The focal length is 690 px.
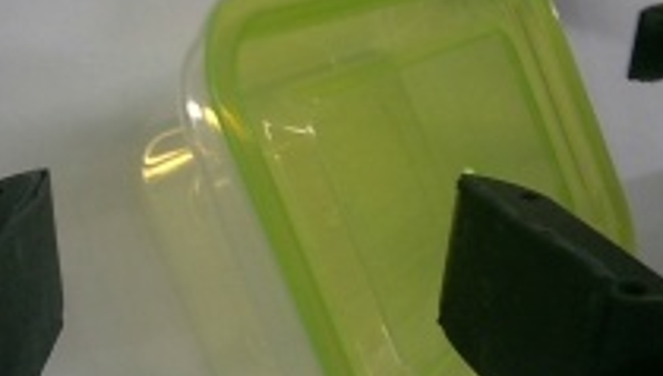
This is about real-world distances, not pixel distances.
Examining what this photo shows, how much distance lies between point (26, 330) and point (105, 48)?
0.092 m

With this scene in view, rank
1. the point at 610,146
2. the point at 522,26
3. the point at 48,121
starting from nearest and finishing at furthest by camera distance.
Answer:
the point at 48,121, the point at 522,26, the point at 610,146

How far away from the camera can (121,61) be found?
0.162 m

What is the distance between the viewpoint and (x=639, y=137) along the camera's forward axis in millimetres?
420

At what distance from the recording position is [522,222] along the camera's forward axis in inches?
3.91

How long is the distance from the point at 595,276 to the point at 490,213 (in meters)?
0.023

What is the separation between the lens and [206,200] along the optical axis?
0.565 feet

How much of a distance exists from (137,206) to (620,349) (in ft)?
0.351

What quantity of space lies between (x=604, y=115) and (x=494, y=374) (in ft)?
1.025

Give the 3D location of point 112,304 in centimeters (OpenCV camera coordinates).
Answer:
(-4.8, 2.6, 14.4)

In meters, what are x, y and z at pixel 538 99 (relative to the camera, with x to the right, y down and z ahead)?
(0.060, -0.026, 0.222)

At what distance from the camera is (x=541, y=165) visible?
0.746 ft

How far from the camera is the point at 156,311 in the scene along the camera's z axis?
0.152 m

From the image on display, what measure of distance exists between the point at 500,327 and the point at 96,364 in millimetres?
83

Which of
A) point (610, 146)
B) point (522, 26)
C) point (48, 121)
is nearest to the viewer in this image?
point (48, 121)

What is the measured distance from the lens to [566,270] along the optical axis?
90mm

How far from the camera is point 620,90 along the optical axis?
0.415 meters

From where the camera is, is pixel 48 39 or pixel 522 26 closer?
pixel 48 39

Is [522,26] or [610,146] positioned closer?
[522,26]

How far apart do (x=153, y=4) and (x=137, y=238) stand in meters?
0.062

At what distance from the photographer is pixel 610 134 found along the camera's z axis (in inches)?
15.31

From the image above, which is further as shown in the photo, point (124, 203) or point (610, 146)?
point (610, 146)

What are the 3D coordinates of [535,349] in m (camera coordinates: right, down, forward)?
(0.026, 0.021, 0.095)
